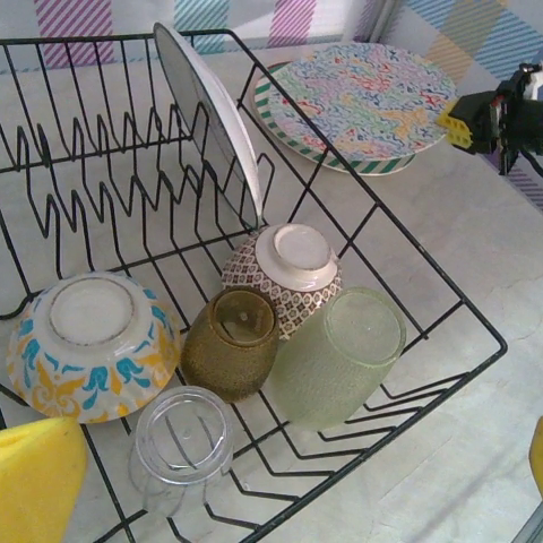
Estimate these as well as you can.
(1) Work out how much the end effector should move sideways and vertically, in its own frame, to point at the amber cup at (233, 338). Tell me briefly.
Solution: Move the gripper 4.6cm to the left and 9.5cm down.
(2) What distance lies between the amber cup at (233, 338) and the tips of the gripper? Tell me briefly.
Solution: Looks like 20.6cm.
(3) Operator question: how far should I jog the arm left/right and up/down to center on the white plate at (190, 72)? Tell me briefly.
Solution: Correction is 9.1cm to the left and 6.1cm up.
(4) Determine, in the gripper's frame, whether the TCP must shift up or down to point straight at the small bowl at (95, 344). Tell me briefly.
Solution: Shift down.
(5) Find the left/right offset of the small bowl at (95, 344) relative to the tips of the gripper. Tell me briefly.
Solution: 13.6cm to the left, approximately.
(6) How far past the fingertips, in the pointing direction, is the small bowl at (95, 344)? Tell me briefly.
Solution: It's 17.2cm.
